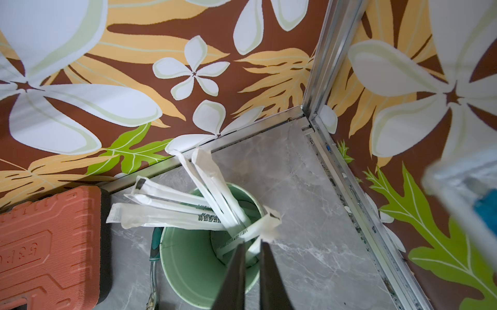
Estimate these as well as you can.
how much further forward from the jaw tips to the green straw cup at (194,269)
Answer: 6.4 cm
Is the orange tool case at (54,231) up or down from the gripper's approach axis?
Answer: down
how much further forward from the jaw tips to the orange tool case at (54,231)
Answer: 14.3 cm
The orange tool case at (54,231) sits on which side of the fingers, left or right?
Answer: left
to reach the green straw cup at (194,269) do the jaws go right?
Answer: no
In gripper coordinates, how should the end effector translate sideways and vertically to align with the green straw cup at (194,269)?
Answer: left 6.4 cm, down 11.7 cm
